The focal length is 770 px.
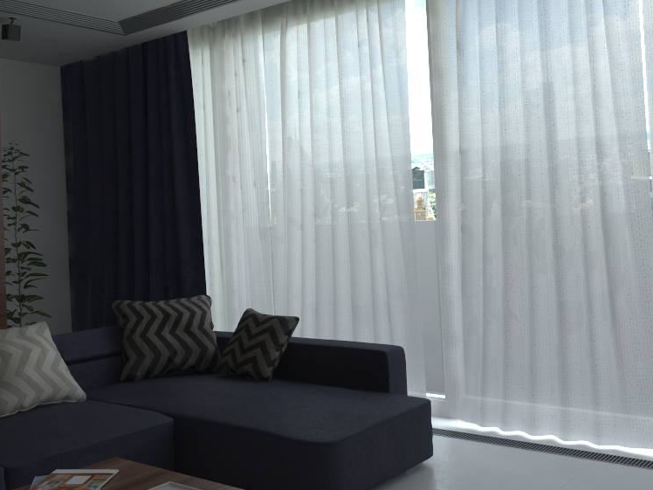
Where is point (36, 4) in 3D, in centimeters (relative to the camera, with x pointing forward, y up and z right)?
(456, 146, -177)

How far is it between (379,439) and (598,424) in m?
1.20

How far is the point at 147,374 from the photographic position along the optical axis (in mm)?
4278

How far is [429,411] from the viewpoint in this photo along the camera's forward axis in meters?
3.64

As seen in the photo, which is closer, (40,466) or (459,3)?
(40,466)

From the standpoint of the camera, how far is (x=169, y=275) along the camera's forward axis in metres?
5.64

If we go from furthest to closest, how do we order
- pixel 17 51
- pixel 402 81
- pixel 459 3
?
pixel 17 51
pixel 402 81
pixel 459 3

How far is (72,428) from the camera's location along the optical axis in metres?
3.29

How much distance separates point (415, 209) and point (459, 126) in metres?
0.64

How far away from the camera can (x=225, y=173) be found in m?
5.36

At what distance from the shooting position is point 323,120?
4835mm

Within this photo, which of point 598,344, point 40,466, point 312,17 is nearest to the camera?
point 40,466

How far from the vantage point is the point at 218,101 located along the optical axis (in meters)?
5.33

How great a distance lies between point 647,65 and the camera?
360 cm

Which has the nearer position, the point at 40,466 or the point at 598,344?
the point at 40,466

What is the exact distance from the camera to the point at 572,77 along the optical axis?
150 inches

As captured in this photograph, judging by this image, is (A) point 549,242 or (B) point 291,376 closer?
(A) point 549,242

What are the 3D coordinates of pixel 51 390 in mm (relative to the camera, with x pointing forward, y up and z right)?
(3677, -696, -1317)

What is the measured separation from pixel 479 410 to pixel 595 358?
0.71 metres

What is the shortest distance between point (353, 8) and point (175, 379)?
244 cm

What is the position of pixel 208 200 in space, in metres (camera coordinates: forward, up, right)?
(5.46, 0.32, -0.84)

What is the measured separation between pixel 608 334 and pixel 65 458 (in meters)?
2.54

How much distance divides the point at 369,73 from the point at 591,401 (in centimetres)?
220
